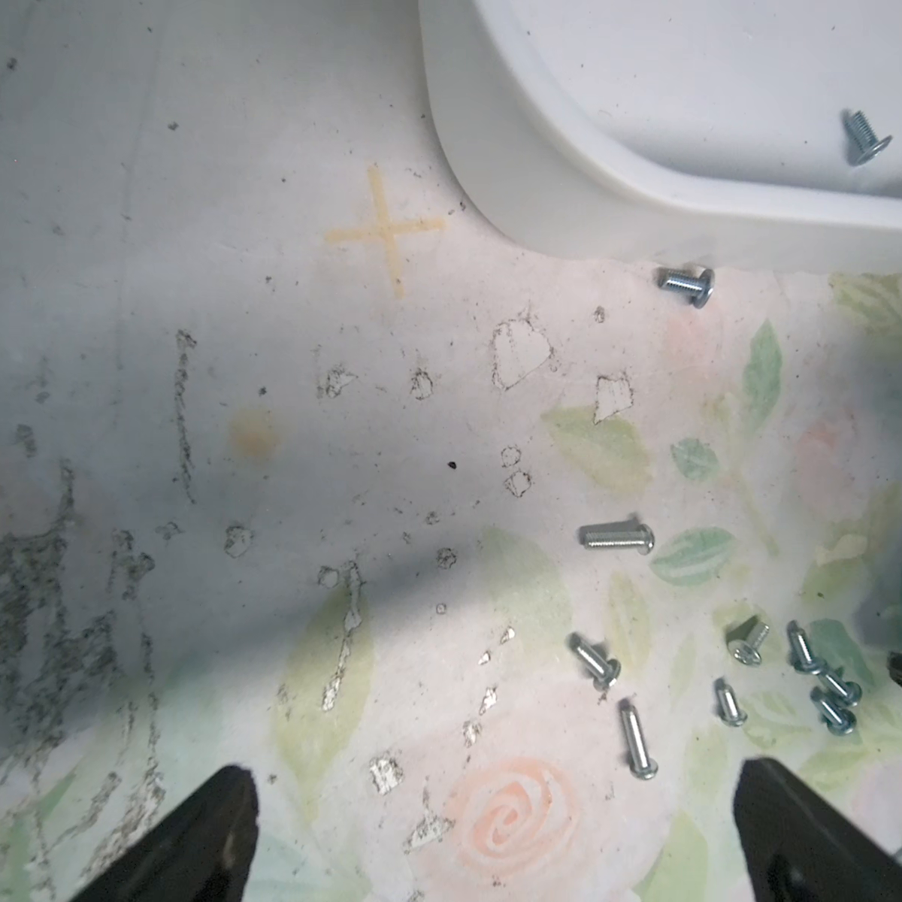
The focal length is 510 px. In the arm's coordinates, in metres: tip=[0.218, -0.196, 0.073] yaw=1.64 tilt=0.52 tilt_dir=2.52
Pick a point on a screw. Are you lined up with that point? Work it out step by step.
Screw: pixel (642, 765)
Going straight down, the gripper lands at: (429, 640)
Offset right in the image ≈ 0.077 m
Offset up in the image ≈ -0.052 m
Image right, in the arm's axes = (cos(yaw), sin(yaw)) = (cos(1.64), sin(1.64)) = (-0.069, 0.998)
Image up, in the arm's axes = (-sin(yaw), cos(yaw)) = (-0.998, -0.069)
Move = offset right × image right + offset up × image up = 0.077 × (-0.069, 0.998) + (-0.052) × (-0.998, -0.069) = (0.047, 0.080) m
New position = tip + move = (0.218, -0.196) + (0.047, 0.080) = (0.265, -0.116) m
Distance to move = √(0.047² + 0.080²) = 0.093 m
Lined up (within 0.02 m)? 0.093 ≥ 0.02, so no
